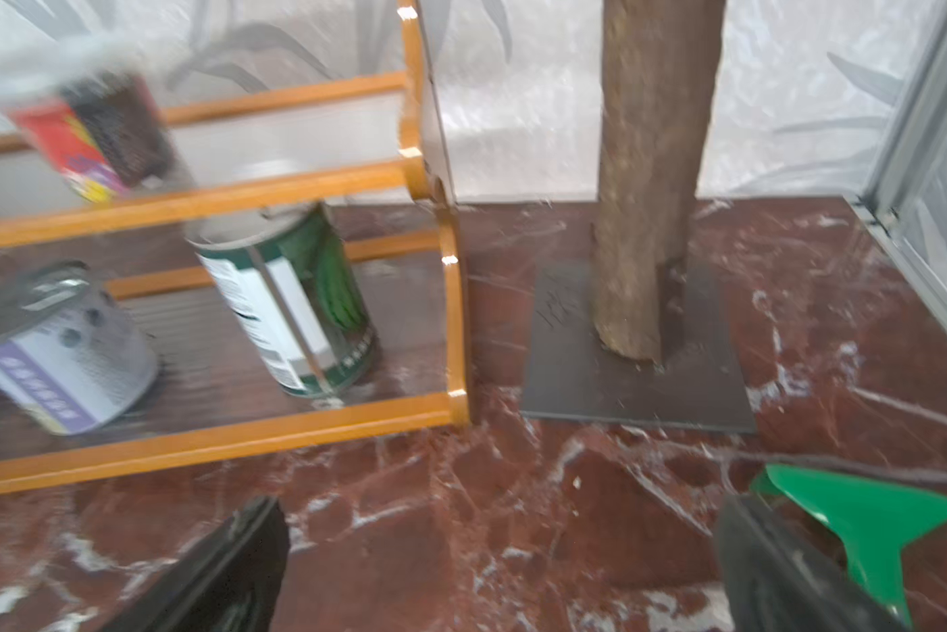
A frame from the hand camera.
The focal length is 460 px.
the tall can seen at (292, 303) offset from gripper (L/R) = Left: 12.1 centimeters.
sideways move to the dark base plate seen at (636, 386) = Right: 8.9 centimeters.
approach-axis distance from the jaw tips to the tall can seen at (292, 303) = 15.9 centimeters.
the dark base plate seen at (636, 386) depth along approach from the jaw tips = 17.2 centimeters.
